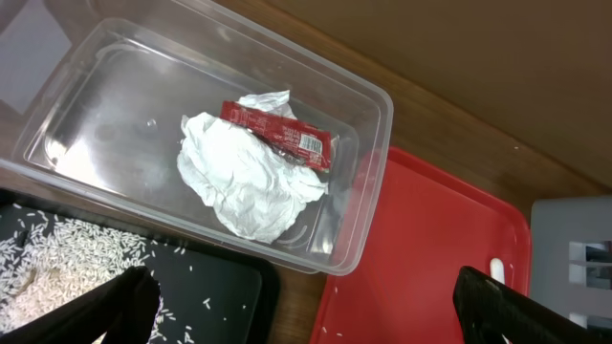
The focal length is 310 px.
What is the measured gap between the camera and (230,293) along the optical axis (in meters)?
0.312

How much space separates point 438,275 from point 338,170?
191 mm

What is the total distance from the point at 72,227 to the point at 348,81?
0.290 meters

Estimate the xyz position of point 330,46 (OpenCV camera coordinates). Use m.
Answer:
(0.032, -0.174, 0.425)

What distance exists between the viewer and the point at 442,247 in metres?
0.411

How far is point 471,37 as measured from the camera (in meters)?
0.368

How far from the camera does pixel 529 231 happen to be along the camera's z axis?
0.453m

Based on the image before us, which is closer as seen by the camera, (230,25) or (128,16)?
(230,25)

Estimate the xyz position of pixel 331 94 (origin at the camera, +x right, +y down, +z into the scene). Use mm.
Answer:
(26, -85, 333)

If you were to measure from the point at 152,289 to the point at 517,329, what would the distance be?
0.097 metres

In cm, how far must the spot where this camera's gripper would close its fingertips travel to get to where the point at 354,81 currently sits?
24.4

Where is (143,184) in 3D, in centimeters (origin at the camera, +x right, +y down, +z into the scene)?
(-16.1, 1.2, 30.5)

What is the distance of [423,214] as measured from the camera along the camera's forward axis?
0.413 meters

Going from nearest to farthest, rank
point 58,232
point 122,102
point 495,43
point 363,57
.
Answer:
point 58,232, point 122,102, point 495,43, point 363,57

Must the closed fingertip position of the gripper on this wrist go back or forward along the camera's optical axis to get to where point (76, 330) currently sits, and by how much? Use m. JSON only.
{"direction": "back", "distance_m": 0.031}

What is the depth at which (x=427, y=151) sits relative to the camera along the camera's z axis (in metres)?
0.443

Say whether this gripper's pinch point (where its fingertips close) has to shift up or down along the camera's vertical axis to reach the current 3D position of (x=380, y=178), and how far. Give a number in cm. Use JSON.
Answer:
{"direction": "up", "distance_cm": 2.9}

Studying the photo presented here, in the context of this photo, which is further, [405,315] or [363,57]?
[363,57]

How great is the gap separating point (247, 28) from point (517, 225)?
0.459 metres

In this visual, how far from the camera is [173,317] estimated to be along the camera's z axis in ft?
0.950

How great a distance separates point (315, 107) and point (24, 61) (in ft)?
0.879

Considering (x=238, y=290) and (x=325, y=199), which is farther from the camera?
(x=325, y=199)

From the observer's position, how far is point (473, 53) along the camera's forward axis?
38.7cm

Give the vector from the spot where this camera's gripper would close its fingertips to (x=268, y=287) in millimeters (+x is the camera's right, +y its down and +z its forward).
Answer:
(-40, 86, 231)

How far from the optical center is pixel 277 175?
0.333 m

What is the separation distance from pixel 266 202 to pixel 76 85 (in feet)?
0.722

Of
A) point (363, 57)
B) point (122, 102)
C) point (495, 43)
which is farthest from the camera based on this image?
point (363, 57)
